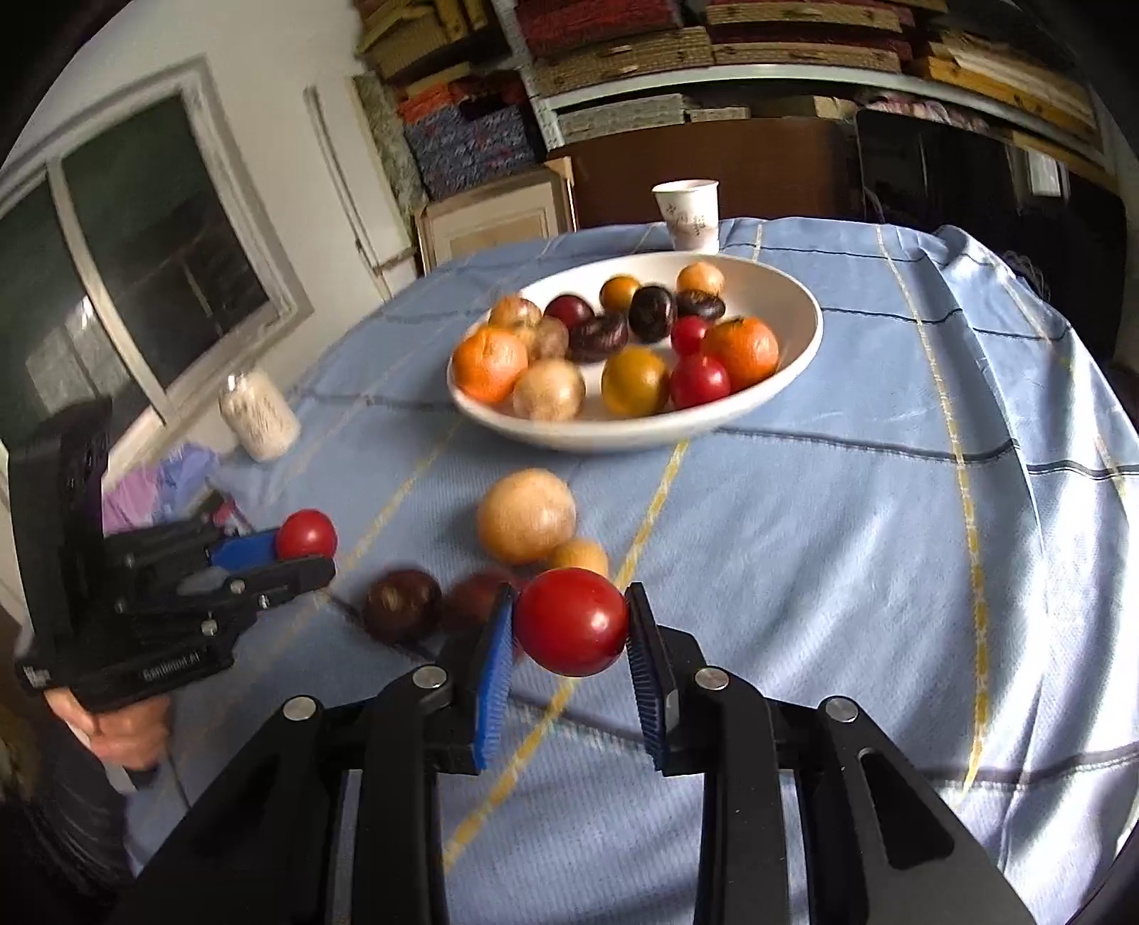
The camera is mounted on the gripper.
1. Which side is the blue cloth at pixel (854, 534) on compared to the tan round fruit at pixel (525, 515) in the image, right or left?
Right.
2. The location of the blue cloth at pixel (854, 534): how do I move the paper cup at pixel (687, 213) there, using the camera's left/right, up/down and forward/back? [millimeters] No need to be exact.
Right: 1 millimetre, then down: 313 millimetres, then back: 229 millimetres.
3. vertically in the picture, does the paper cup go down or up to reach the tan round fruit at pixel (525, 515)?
Down.
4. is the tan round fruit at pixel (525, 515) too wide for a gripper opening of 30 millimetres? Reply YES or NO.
YES.
